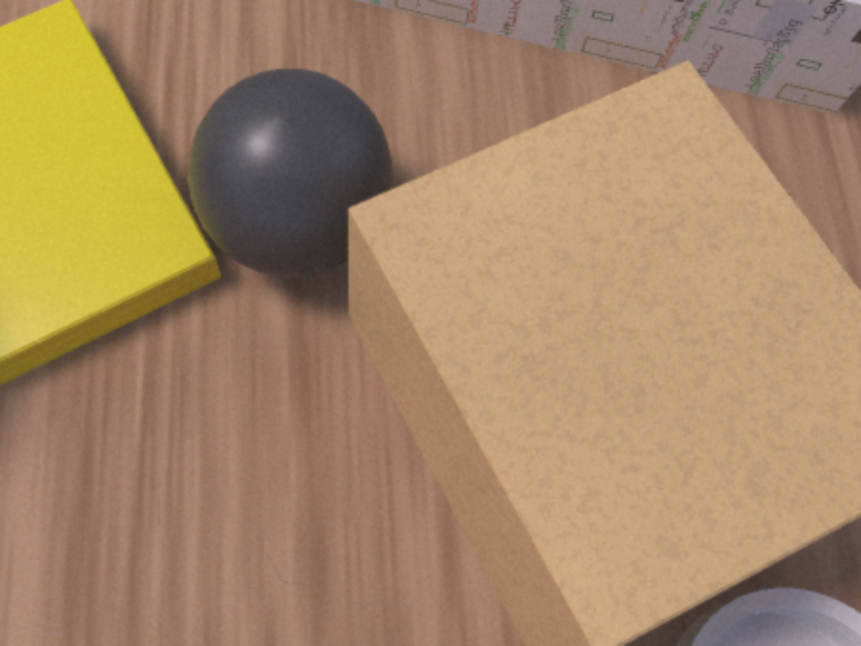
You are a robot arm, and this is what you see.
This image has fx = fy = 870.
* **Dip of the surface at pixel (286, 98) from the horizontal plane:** 11 degrees
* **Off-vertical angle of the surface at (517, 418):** 90 degrees
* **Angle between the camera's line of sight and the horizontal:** 67 degrees
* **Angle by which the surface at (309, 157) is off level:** 24 degrees
